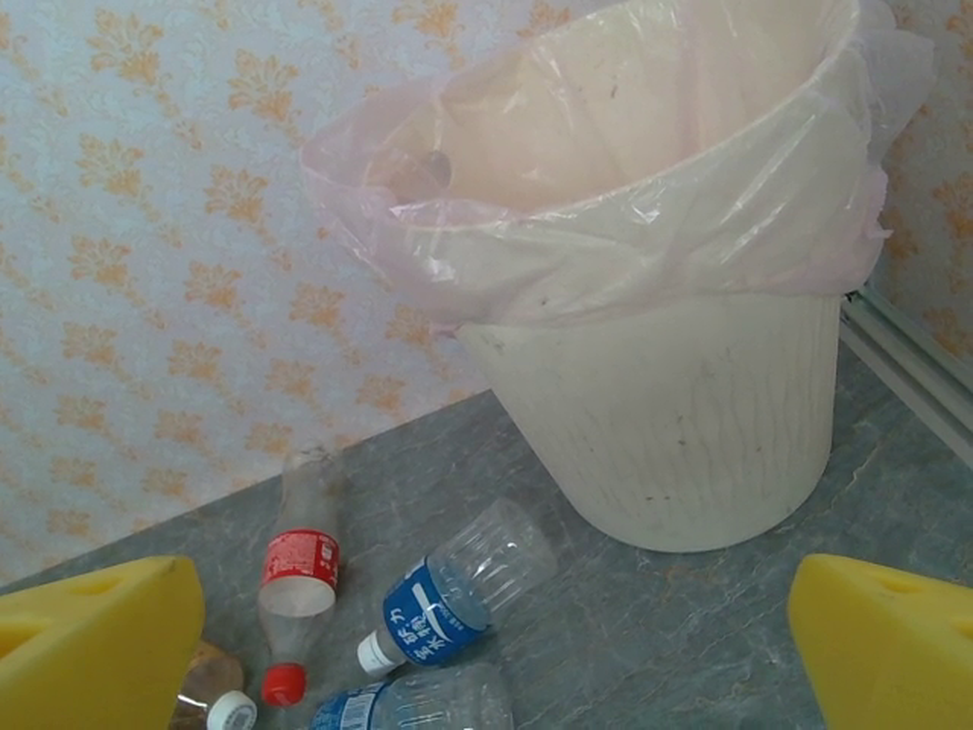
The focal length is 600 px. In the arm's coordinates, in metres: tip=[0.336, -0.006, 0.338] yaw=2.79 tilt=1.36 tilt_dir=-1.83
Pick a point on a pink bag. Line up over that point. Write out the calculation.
Pink bag: at (639, 228)
Going straight down, the gripper lands: below the picture
Error right in the picture ≈ 0.044 m
Error up in the picture ≈ 0.159 m
Picture right, in the arm's axes = (cos(yaw), sin(yaw)) = (cos(2.79), sin(2.79)) = (-0.939, 0.344)
Picture up, in the arm's axes = (-sin(yaw), cos(yaw)) = (-0.344, -0.939)
Move = error right × picture right + error up × picture up = 0.044 × (-0.939, 0.344) + 0.159 × (-0.344, -0.939) = (-0.096, -0.134) m
New position = tip + move = (0.336, -0.006) + (-0.096, -0.134) = (0.240, -0.140) m
Length of the move = √((-0.096)² + (-0.134)²) = 0.165 m
Lined up before moving (within 0.02 m)? 0.165 ≥ 0.02, so no
